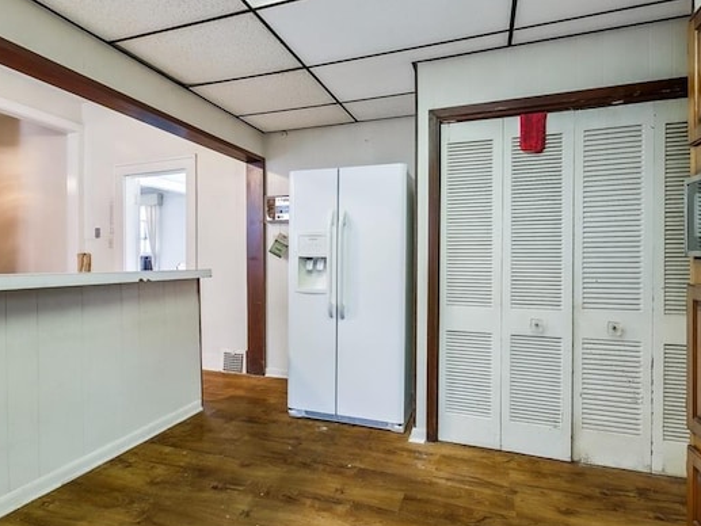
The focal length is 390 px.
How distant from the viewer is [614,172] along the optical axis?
86.3 inches

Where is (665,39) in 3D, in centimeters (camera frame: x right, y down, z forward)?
(168, -119, 208)

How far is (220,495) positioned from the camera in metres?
1.96

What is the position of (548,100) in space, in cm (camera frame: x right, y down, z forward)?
(115, -94, 226)

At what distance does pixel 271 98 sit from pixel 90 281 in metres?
1.86

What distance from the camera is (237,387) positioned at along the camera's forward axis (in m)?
3.67

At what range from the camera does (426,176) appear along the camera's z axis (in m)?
2.54

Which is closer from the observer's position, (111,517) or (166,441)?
(111,517)

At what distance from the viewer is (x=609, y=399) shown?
2.20 m

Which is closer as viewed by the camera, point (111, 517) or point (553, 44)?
point (111, 517)

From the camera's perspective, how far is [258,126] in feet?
12.3

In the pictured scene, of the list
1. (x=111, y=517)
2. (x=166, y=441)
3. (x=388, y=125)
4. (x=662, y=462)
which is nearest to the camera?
(x=111, y=517)

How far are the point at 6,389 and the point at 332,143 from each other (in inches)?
117

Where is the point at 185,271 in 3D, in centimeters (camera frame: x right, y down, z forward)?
(-122, 7, 288)

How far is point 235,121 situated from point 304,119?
2.01 ft

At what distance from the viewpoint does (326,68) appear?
102 inches

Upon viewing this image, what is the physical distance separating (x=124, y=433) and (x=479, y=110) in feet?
9.82

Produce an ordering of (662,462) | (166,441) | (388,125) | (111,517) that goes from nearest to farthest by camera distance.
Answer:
(111,517) < (662,462) < (166,441) < (388,125)

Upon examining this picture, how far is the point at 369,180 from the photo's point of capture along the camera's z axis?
9.10 ft

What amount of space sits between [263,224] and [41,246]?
8.93 feet

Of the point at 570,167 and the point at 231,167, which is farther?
the point at 231,167

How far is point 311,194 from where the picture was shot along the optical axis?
2.93m

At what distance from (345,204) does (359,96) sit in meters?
0.90
